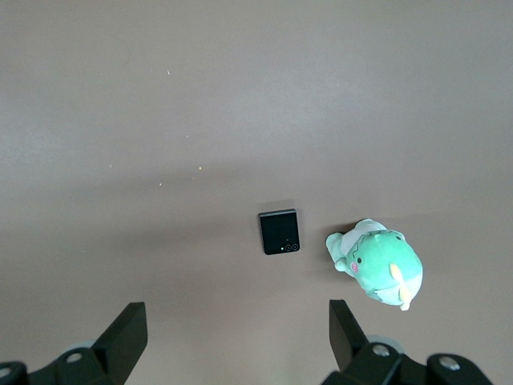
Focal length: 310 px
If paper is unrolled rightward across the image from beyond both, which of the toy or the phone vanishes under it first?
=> the phone
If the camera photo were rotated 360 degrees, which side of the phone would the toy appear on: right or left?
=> right
